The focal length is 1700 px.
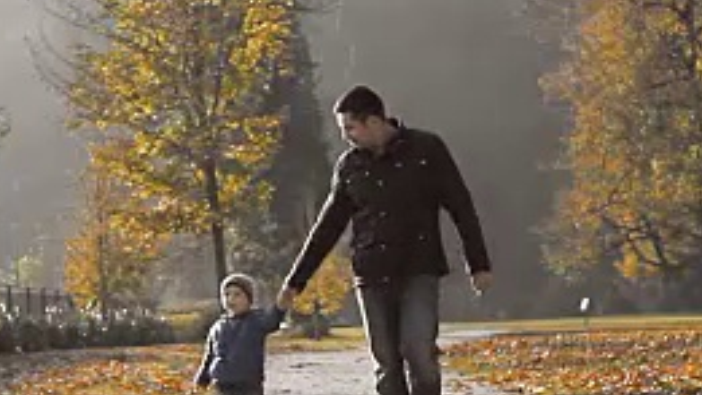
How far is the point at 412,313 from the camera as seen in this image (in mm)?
9770

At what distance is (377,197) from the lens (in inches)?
387

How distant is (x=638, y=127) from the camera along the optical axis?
130 feet

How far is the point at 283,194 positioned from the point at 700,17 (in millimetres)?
10520

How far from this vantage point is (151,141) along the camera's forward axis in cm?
3192

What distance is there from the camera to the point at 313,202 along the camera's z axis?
4128 cm

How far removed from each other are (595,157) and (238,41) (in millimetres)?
21598

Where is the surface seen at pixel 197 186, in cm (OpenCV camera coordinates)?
(-297, -21, 3291)

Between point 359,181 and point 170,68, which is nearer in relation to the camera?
point 359,181

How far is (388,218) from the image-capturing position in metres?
9.78

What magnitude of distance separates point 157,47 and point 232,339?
2135 cm

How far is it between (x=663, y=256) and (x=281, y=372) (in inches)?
1598

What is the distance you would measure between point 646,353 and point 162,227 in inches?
467

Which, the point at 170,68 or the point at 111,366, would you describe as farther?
the point at 170,68

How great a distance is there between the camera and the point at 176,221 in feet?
108

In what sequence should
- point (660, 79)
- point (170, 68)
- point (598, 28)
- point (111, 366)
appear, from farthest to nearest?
point (598, 28)
point (660, 79)
point (170, 68)
point (111, 366)

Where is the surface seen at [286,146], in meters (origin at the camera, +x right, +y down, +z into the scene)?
(-1.55, -1.22, 40.62)

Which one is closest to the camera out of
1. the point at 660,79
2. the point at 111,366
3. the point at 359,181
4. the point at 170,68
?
the point at 359,181

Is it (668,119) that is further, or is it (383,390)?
(668,119)

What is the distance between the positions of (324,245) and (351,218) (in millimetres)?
231

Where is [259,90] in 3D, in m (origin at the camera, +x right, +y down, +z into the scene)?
(-1.81, -2.13, 33.72)

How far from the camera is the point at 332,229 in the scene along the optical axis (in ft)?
33.5

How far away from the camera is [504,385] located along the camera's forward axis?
763 inches
